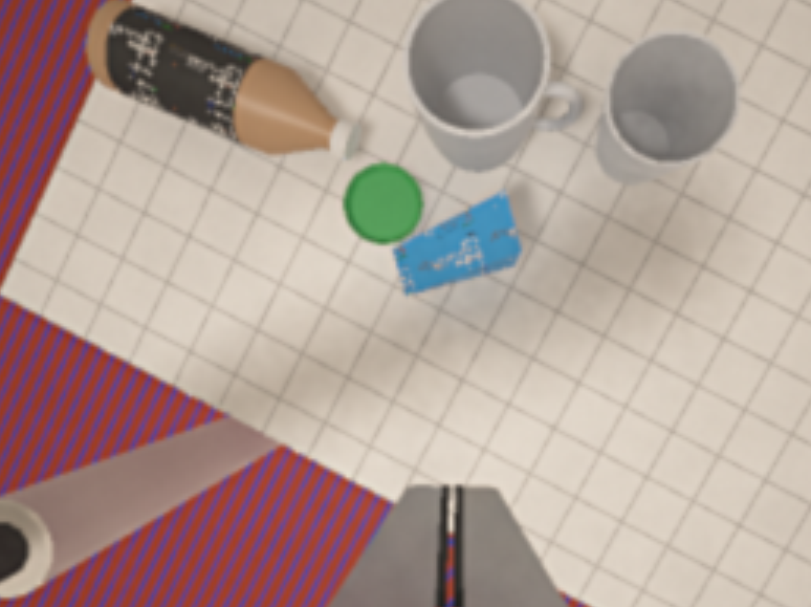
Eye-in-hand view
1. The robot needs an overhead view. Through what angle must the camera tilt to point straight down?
8 deg
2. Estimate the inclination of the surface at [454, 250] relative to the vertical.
43 deg
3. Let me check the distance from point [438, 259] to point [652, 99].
0.214 meters
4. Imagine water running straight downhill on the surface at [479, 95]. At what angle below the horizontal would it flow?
0 deg
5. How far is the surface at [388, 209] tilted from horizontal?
0 deg
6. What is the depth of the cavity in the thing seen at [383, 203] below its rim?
0.008 meters
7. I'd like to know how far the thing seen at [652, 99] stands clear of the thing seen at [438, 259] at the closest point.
0.080 meters
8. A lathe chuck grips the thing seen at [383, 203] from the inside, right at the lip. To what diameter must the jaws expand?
0.066 meters
